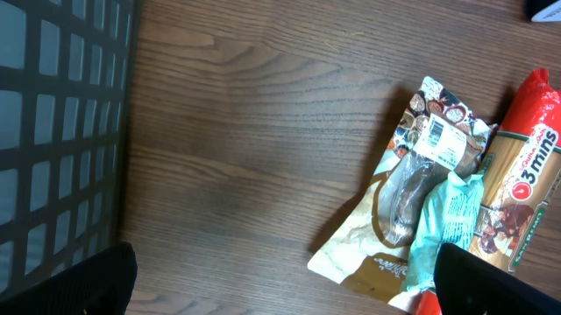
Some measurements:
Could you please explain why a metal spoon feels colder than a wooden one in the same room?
Metal conducts heat away from your hand faster than wood does, so it feels colder.
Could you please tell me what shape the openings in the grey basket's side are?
They are roughly rectangular with rounded corners.
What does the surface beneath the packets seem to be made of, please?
Brown wood or wood-effect laminate
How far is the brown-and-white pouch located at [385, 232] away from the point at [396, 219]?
~1.7 centimeters
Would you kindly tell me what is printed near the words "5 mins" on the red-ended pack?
The pack actually says "3 mins", and there is a small round red clock-like symbol beside it.
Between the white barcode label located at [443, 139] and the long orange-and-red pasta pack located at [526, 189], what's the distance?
~9.6 centimeters
